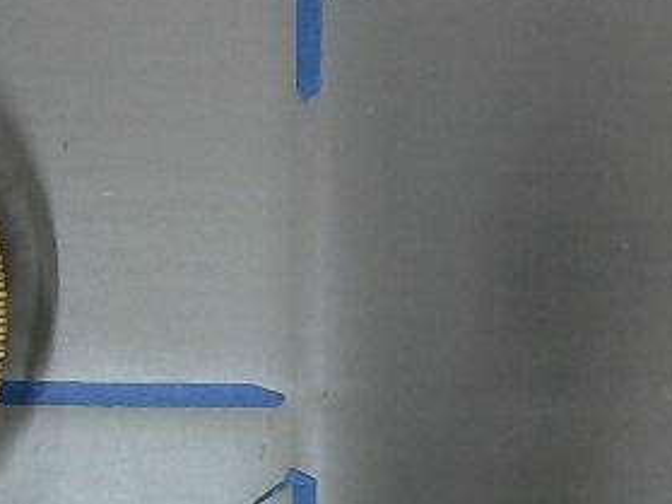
| distance camera to the spot at pixel [586, 165] (cm) | 45.1 |
| the spot at pixel [83, 261] distance from viewpoint (cm) | 45.5 |
| range the spot at pixel [586, 165] to the spot at pixel [83, 261] (cm) | 20.4 |
| sensor-to-spot at pixel [186, 476] distance (cm) | 45.9 |
| the spot at pixel [547, 201] z distance from camera (cm) | 45.2 |
| the spot at pixel [287, 408] observed depth (cm) | 45.8 |
| range the spot at pixel [547, 201] to the spot at pixel [287, 408] (cm) | 13.3 |
| lens-to-spot at pixel [6, 20] distance (cm) | 45.1 |
